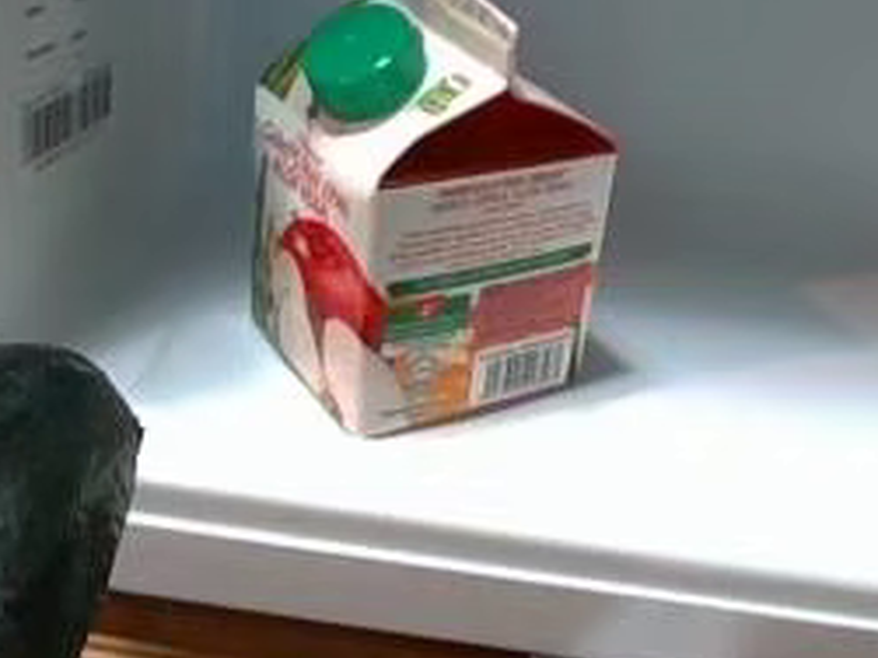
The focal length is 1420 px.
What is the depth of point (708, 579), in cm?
33.3
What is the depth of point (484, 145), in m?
0.338
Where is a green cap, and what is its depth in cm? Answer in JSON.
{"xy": [362, 54], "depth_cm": 34.2}
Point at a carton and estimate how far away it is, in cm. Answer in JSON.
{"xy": [432, 194], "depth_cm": 33.9}
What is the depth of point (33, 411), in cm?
8.8
